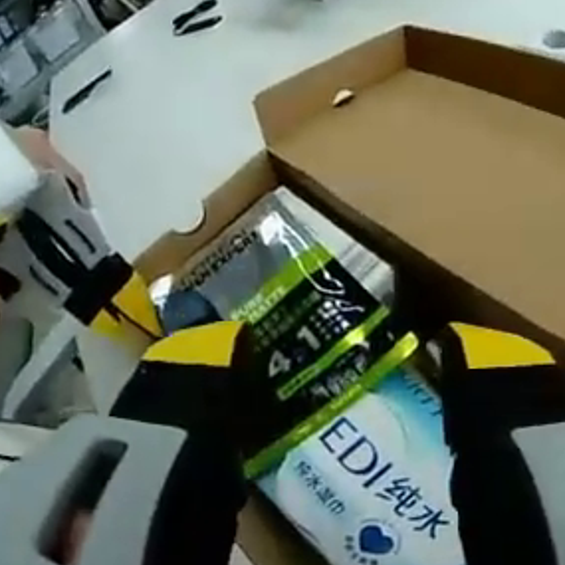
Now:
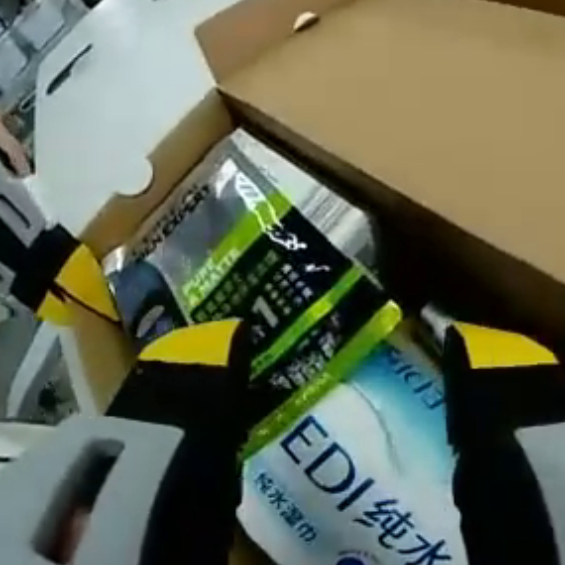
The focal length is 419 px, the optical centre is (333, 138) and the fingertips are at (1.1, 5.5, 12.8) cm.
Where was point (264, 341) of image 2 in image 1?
[308, 360]
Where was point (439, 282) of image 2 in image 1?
[447, 318]
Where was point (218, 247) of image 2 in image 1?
[266, 285]
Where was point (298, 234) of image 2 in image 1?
[338, 280]
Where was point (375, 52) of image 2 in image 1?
[403, 135]
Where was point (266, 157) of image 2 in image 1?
[307, 213]
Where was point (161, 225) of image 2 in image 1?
[210, 260]
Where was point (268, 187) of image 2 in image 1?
[310, 239]
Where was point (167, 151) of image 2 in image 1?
[219, 199]
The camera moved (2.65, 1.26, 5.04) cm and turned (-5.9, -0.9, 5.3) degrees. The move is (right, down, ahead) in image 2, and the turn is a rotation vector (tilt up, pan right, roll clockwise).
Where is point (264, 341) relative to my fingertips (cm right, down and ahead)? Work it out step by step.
Same point in image 1: (308, 360)
Lens distortion: too large to triangulate
Estimated depth ~ 14.9 cm
Right of the camera ~ -2.7 cm
Down from the camera ~ 8.0 cm
From the fingertips = (right, down, depth) - fingertips = (-2.7, 8.0, 14.9) - (1.1, 5.5, 12.8) = (-3.8, 2.5, 2.1) cm
Would closing now pinch that exact spot? no
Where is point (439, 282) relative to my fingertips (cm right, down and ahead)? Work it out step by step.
Same point in image 1: (447, 318)
Lens distortion: too large to triangulate
Estimated depth ~ 17.7 cm
Right of the camera ~ 4.8 cm
Down from the camera ~ 6.5 cm
From the fingertips = (right, down, depth) - fingertips = (4.8, 6.5, 17.7) - (1.1, 5.5, 12.8) = (3.7, 1.0, 4.9) cm
Would closing now pinch that exact spot? no
